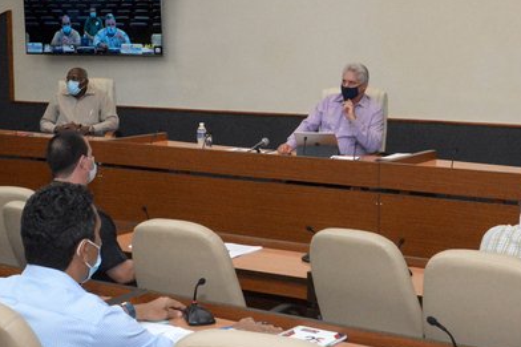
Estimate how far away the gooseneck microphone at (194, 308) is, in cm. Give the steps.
Edge pixels: (199, 278), (210, 325)
True span parallel to the image plane ≈ 16.2 cm
Apparent span = √((210 − 199)² + (325 − 278)²) = 48 px
Focal length ≈ 1000 px
Depth = focal length × true span ÷ apparent span = 1000 × 16.2 ÷ 48 = 337.5 cm
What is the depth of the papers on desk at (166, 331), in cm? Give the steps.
Edge pixels: (141, 323), (186, 336)
True span parallel to the image plane ≈ 14.4 cm
Apparent span = √((186 − 141)² + (336 − 323)²) = 47 px
Depth = focal length × true span ÷ apparent span = 1000 × 14.4 ÷ 47 = 306.4 cm
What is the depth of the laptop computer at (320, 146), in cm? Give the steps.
Edge pixels: (295, 144), (338, 145)
True span parallel to the image plane ≈ 26.7 cm
Apparent span = √((338 − 295)² + (145 − 144)²) = 43 px
Depth = focal length × true span ÷ apparent span = 1000 × 26.7 ÷ 43 = 620.9 cm
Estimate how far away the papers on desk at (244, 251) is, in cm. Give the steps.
Edge pixels: (224, 244), (262, 249)
True span parallel to the image plane ≈ 18.1 cm
Apparent span = √((262 − 224)² + (249 − 244)²) = 38 px
Depth = focal length × true span ÷ apparent span = 1000 × 18.1 ÷ 38 = 476.3 cm
